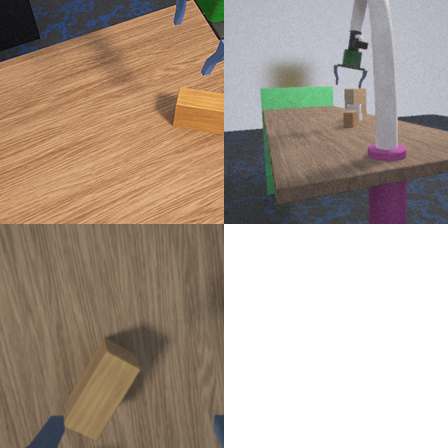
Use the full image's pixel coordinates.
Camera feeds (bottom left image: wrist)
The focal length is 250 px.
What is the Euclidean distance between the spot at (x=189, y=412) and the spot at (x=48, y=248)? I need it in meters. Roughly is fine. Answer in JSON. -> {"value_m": 0.27}
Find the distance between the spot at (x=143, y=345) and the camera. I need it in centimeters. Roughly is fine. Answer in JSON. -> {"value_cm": 31}
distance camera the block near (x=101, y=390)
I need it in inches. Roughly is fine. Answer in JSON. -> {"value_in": 10}
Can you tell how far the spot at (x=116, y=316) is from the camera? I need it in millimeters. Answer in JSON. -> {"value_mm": 301}
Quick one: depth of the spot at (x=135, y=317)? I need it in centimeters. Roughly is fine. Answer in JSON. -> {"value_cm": 30}
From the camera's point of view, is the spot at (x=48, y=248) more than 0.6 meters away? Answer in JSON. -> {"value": false}
